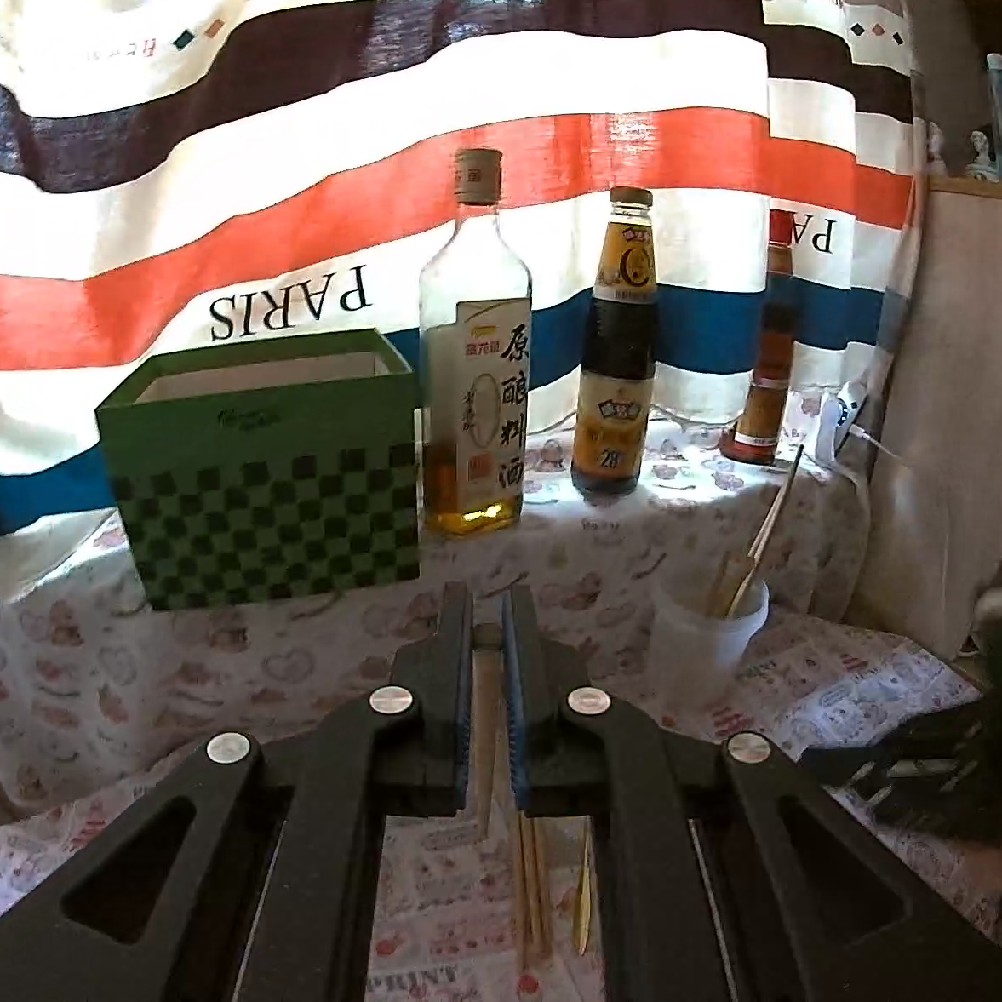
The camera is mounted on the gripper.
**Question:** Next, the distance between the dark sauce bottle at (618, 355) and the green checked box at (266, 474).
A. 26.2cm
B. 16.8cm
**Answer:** A

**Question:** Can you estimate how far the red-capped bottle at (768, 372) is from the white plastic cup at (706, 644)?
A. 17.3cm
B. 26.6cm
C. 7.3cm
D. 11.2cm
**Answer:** B

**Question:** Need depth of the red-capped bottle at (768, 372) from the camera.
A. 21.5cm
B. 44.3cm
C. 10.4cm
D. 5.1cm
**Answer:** B

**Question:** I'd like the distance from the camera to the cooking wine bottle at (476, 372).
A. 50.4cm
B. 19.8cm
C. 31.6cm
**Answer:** C

